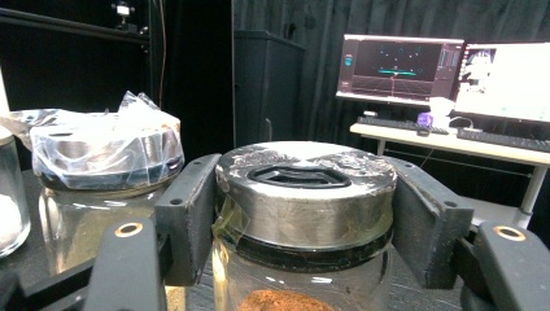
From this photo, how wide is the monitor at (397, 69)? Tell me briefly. About 34.4 cm across.
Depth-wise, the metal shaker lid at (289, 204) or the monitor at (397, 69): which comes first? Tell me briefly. Should be the metal shaker lid.
